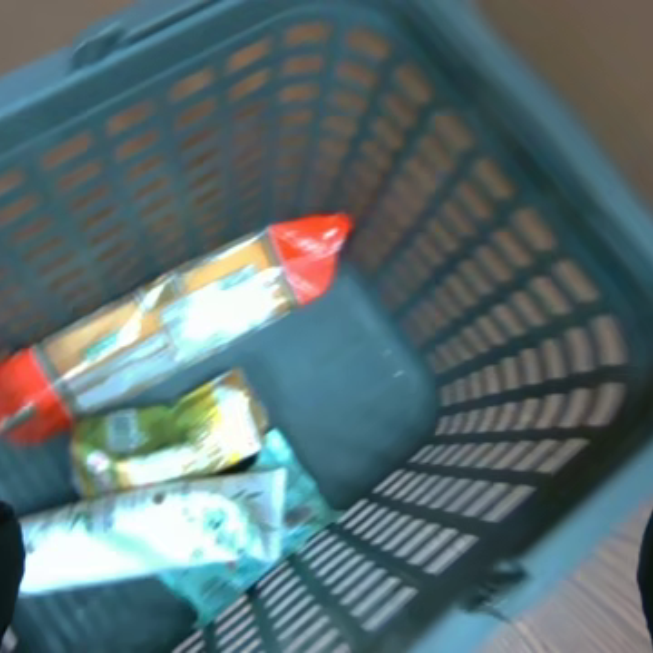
Operator: Which ways, and how much each, should the gripper shift so its fingertips land on the pale green packet at <213, 583>?
Robot: left: 0.076 meters, then down: 0.272 meters, then forward: 0.222 meters
Operator: Please say if the basket at <490, 383> is on the left or right of the tool.
Robot: right
Operator: How much approach distance remains between the fingertips and the basket at <490, 383>?
Robot: about 0.284 meters
